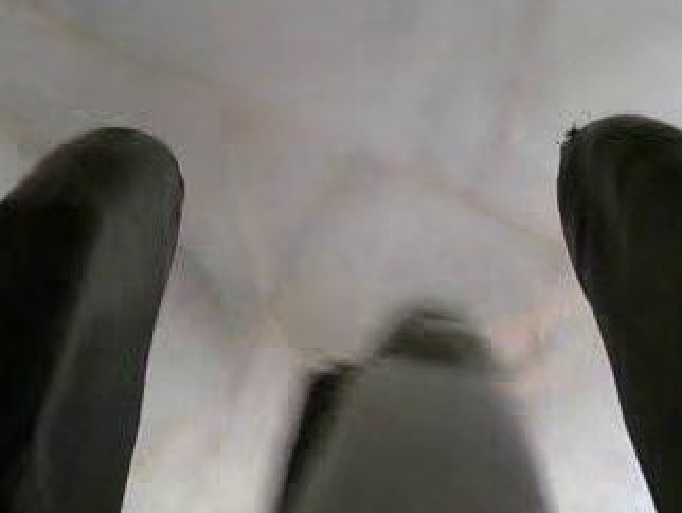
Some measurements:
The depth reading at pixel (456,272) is 63.2 centimeters.
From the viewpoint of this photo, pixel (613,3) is 60.0 centimeters away.
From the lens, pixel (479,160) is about 62.2 centimeters away.
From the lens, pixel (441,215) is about 62.9 centimeters away.
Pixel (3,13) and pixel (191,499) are 40.7 centimeters apart.
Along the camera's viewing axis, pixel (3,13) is 65.0 centimeters out.
